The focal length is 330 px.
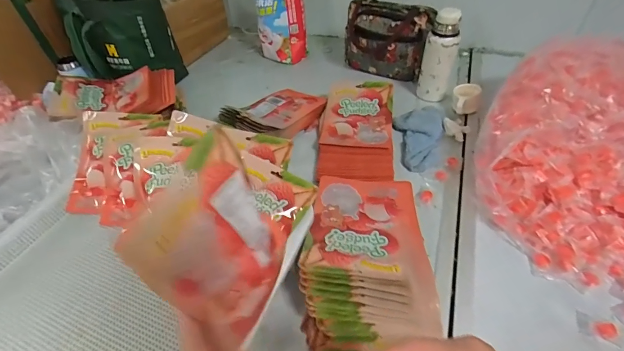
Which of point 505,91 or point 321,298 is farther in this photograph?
point 505,91

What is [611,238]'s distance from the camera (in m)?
0.564

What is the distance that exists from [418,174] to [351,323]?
14.65 inches

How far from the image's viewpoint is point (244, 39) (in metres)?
1.298

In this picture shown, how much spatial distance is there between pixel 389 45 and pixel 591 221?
0.642 meters

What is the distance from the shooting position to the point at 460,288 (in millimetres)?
527

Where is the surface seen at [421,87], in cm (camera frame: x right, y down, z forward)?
(30.4, -24.5, 94.0)

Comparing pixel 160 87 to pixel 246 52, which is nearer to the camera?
pixel 160 87

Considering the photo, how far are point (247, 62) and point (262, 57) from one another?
53 mm

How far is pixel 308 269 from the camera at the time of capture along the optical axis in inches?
18.62

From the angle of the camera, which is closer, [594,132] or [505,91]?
[594,132]

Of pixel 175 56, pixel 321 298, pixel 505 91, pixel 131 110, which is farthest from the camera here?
pixel 175 56

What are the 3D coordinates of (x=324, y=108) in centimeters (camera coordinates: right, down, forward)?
(3.1, -17.3, 86.6)

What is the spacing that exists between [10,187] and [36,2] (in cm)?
59.2

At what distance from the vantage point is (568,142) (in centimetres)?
59.8

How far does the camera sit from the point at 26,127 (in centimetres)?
72.2

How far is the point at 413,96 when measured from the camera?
98.2cm

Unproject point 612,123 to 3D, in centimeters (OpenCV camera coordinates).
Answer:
(54.1, -9.3, 61.4)

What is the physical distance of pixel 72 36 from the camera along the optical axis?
88.1 centimetres

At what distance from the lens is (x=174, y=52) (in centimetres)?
101.2

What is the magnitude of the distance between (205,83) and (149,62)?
0.165 m

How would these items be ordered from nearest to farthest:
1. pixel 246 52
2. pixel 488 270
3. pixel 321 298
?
1. pixel 321 298
2. pixel 488 270
3. pixel 246 52

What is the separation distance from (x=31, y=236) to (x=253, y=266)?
513 millimetres
